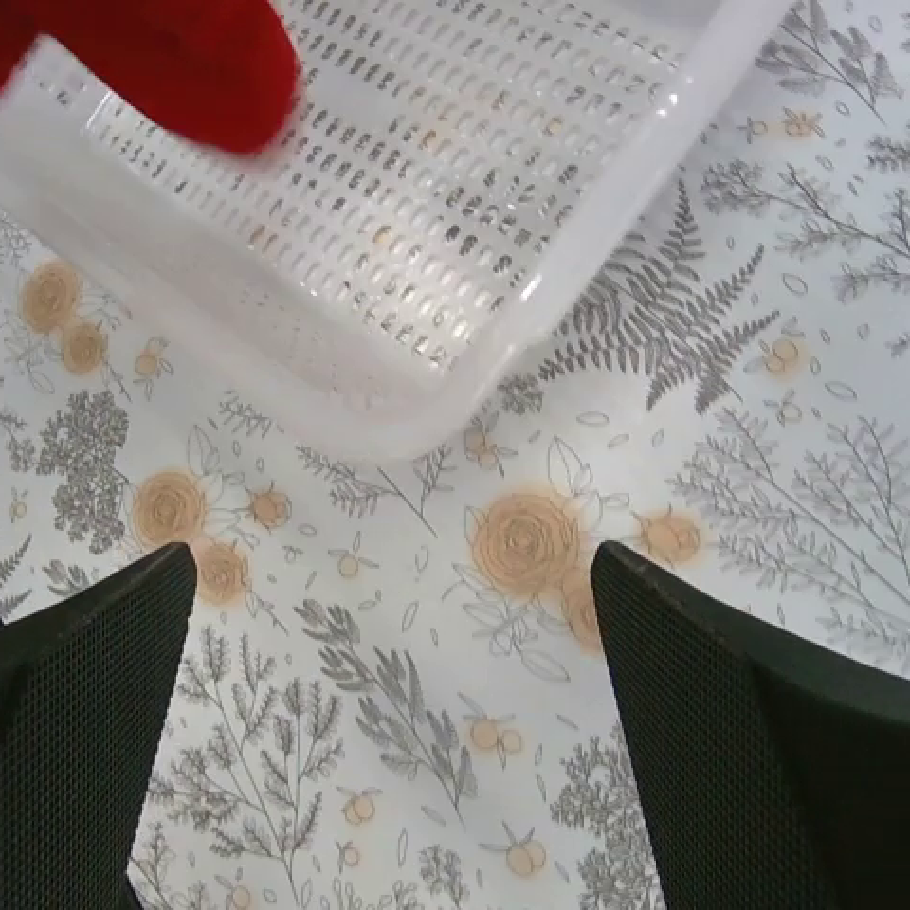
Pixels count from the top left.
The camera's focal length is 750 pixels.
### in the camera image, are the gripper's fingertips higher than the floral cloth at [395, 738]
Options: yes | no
yes

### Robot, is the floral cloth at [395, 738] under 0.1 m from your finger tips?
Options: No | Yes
No

